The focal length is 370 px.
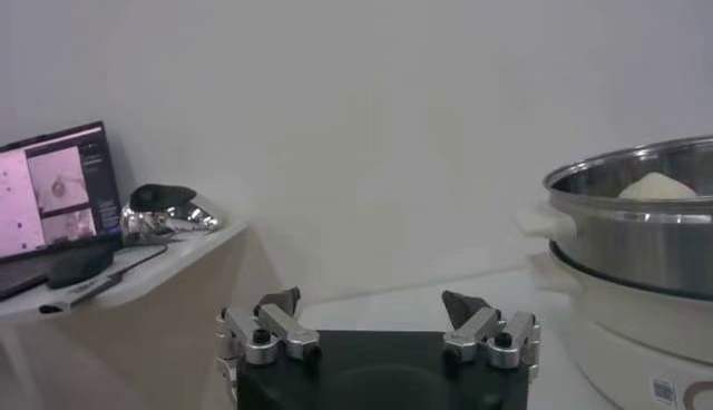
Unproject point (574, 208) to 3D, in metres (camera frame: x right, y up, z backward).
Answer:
(0.190, -0.002, -0.320)

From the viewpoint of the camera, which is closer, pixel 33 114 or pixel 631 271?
pixel 631 271

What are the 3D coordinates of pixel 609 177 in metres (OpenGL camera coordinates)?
(0.299, 0.034, -0.432)

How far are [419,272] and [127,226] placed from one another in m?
0.565

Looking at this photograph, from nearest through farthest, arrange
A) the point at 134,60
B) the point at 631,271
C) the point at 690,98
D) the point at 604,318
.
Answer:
the point at 631,271 → the point at 604,318 → the point at 690,98 → the point at 134,60

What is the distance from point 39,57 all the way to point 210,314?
636 mm

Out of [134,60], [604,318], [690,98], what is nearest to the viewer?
[604,318]

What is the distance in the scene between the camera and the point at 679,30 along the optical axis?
592mm

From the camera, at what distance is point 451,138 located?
678 millimetres

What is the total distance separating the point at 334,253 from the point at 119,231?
1.407ft

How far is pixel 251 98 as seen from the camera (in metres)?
0.707

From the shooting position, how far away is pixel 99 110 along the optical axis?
0.748 meters

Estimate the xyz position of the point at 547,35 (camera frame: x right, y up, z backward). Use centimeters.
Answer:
(32.4, 29.3, -62.2)

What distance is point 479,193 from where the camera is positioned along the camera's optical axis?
691 mm

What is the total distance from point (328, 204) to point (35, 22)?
688 millimetres

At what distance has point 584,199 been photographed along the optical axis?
0.305m

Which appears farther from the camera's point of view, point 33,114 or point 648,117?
point 33,114

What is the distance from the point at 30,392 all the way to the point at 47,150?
64.7 centimetres

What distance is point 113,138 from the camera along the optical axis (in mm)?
756

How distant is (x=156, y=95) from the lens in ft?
2.385

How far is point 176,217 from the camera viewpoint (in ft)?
2.216

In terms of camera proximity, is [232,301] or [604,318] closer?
[604,318]

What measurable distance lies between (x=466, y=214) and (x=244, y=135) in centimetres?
45.9
